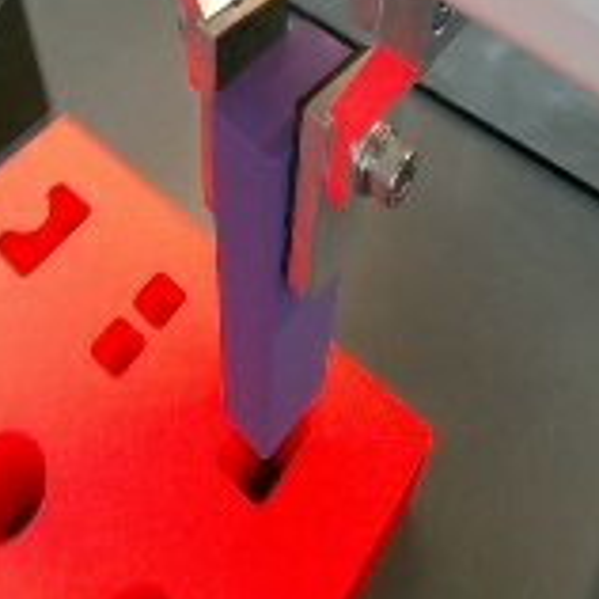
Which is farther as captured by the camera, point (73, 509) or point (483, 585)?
point (483, 585)

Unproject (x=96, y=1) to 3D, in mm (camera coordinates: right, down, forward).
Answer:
(-156, -172, 449)

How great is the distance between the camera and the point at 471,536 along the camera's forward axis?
0.268 metres

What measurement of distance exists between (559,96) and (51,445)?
0.326 metres

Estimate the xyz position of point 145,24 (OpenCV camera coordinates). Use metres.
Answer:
(-0.114, -0.153, 0.438)

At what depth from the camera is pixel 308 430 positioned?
0.776ft

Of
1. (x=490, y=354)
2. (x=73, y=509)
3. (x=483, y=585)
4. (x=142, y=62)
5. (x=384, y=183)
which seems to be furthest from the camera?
(x=142, y=62)

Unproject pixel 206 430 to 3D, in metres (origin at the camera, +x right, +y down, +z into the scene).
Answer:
(-0.036, 0.038, 0.229)

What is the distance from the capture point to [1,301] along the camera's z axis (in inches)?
9.89

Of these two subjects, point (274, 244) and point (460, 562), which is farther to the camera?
point (460, 562)

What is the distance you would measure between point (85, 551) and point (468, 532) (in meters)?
0.165

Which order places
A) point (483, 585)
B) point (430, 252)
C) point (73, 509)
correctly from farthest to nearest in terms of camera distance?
point (430, 252) > point (483, 585) > point (73, 509)

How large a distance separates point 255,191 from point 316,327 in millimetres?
55

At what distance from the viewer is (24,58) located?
35.9 centimetres

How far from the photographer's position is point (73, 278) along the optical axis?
0.259 metres

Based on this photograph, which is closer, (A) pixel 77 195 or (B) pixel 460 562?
(B) pixel 460 562

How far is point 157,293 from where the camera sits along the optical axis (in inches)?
10.51

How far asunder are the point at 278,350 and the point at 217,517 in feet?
0.247

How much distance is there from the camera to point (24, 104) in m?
0.372

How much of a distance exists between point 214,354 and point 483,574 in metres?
0.136

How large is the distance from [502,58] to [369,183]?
319 mm

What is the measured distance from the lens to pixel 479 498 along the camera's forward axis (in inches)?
10.92

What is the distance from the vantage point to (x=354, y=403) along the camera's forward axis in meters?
0.240
